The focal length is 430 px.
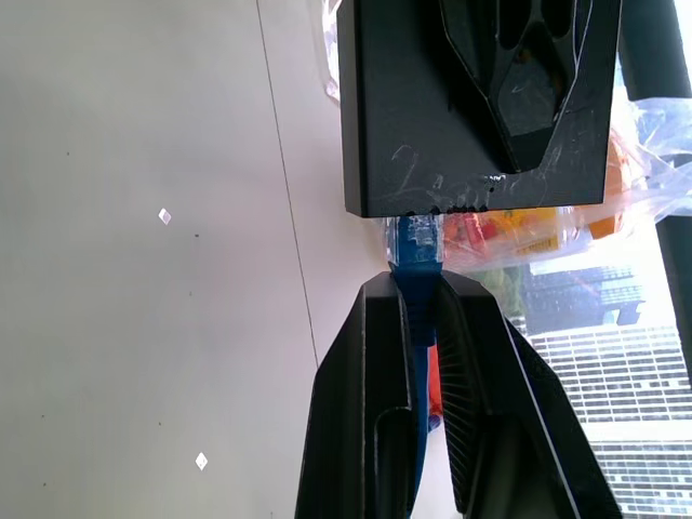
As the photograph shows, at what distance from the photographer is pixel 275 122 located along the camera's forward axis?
26.4 cm

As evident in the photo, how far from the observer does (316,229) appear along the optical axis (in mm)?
285

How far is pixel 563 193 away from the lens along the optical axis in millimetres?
82

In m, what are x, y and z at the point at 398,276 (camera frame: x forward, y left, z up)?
(0.090, -0.012, -0.004)

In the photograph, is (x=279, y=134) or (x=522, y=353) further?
(x=279, y=134)

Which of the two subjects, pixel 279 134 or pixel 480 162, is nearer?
pixel 480 162

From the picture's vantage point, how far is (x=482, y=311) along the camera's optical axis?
7.3 centimetres

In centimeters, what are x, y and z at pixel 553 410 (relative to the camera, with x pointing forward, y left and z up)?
(6.2, -3.1, -2.2)

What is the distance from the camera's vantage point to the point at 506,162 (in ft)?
0.253

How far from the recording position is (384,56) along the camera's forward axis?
7.1cm

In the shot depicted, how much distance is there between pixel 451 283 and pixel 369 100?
3.8cm

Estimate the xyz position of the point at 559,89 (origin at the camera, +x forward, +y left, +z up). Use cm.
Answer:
(7.3, -3.8, 2.9)

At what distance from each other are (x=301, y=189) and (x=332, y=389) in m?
0.222

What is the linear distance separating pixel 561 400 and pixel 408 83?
5.6 centimetres

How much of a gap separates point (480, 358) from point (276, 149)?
0.218 meters

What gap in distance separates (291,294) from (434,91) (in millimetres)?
179

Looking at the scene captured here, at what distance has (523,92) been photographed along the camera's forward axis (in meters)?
0.071

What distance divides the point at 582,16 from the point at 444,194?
0.128ft

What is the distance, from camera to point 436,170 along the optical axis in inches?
2.98

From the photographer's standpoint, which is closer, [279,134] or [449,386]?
[449,386]

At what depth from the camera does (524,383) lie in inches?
2.47
